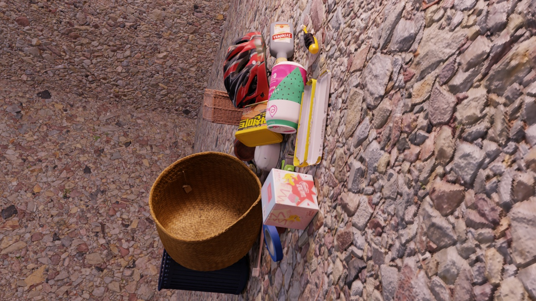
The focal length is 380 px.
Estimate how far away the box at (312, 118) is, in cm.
85.7
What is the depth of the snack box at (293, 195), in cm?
80.1
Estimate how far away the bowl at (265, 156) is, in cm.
110.8
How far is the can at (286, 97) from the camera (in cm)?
95.7
